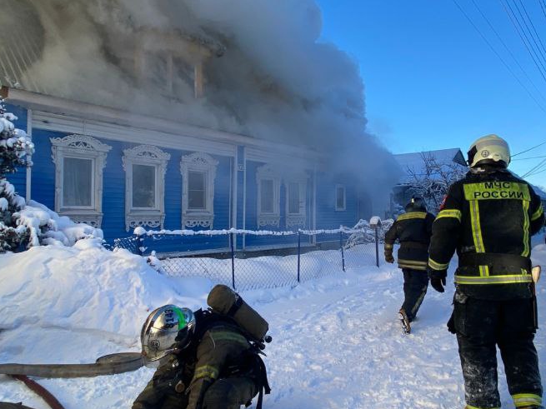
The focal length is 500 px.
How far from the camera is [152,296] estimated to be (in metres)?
6.25

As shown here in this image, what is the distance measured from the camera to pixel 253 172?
15.5m

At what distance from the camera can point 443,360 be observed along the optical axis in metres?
4.39

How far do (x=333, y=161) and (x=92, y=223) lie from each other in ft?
29.4

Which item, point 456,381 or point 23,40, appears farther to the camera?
point 23,40

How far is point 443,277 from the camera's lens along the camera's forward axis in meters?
3.40

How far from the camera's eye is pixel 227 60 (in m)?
17.9

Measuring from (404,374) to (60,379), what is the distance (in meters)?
2.92

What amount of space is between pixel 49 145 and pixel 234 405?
985 cm

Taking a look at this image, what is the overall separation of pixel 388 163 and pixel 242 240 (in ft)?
26.4

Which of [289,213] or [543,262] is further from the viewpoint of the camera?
[289,213]

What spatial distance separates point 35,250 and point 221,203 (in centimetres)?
805

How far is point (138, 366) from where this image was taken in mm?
4576

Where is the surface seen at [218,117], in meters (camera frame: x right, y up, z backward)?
(-1.52, 2.61, -15.46)

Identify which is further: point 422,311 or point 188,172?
point 188,172

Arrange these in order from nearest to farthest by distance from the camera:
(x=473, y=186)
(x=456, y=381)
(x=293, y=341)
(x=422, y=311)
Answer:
(x=473, y=186) → (x=456, y=381) → (x=293, y=341) → (x=422, y=311)

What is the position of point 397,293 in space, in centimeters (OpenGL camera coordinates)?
(212, -151, -823)

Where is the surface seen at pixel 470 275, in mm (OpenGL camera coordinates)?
(1270, -456, -3049)

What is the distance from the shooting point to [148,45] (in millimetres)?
15233

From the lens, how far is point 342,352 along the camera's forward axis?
489 cm

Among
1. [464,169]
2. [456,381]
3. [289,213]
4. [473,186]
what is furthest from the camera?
[464,169]

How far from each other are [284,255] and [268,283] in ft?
18.2

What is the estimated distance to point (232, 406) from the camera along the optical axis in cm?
279
